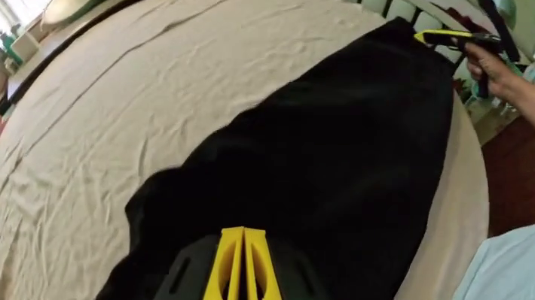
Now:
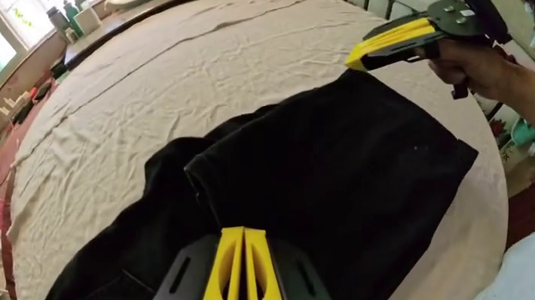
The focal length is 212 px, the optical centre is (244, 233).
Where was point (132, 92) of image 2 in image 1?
[86, 119]
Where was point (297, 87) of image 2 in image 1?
[268, 85]
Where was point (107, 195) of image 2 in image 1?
[88, 246]
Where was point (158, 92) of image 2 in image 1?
[115, 115]
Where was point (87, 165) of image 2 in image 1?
[56, 214]
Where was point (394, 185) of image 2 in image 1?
[392, 181]
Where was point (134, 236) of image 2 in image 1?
[136, 293]
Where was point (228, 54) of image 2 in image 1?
[184, 58]
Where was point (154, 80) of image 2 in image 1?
[107, 100]
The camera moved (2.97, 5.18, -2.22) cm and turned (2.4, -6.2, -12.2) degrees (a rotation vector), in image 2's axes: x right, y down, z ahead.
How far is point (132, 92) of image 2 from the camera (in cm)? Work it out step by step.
Same point in image 1: (86, 119)
Lens distortion: too large to triangulate
Estimated depth ≈ 42.2 cm
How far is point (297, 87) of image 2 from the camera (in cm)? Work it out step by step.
Same point in image 1: (268, 85)
Lens distortion: too large to triangulate
Estimated depth ≈ 35.7 cm
